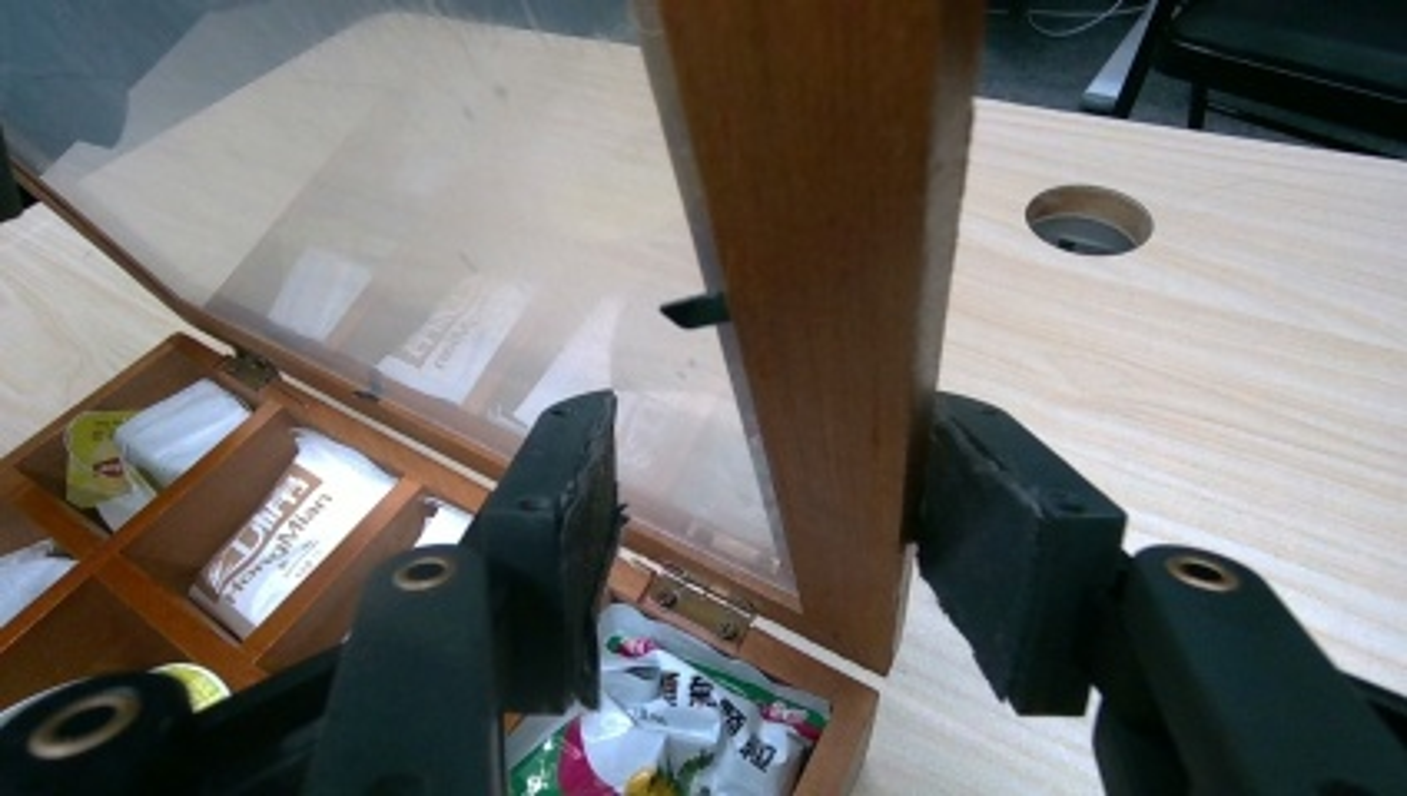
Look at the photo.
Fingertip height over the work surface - 0.115 m
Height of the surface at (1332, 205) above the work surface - 0.000 m
